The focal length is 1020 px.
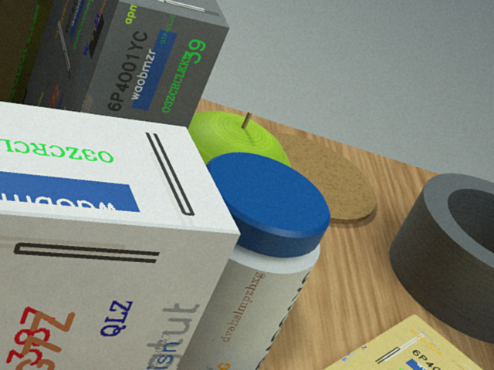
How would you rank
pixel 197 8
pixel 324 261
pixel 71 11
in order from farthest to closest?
pixel 324 261 > pixel 71 11 > pixel 197 8

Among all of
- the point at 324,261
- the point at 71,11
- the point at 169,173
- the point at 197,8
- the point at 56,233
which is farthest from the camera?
the point at 324,261

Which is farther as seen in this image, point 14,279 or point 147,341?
point 147,341

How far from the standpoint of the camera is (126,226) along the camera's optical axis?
30.0cm

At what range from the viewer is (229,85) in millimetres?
2962

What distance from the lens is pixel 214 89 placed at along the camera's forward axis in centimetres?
290.4

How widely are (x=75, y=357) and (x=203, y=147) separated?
0.210m

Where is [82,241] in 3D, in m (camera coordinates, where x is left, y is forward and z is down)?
(0.048, 0.298, 0.017)

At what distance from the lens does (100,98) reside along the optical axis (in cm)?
38.3

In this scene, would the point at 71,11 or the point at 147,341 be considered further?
the point at 71,11

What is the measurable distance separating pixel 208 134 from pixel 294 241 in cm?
11.4

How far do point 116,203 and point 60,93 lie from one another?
0.126 meters

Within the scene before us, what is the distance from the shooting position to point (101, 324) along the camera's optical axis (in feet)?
1.059

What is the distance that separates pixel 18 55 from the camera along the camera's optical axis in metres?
0.469

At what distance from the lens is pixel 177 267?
1.044 feet

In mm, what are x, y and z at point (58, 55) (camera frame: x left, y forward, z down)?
(80, 432, -55)

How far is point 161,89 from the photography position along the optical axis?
387 mm

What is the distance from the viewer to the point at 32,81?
47.0 centimetres

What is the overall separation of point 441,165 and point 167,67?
9.038 feet

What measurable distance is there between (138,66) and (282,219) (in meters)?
0.099

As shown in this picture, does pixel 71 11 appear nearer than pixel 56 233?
No

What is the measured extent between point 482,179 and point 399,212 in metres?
0.060

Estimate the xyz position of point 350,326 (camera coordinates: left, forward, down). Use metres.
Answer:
(-0.057, 0.562, 0.078)
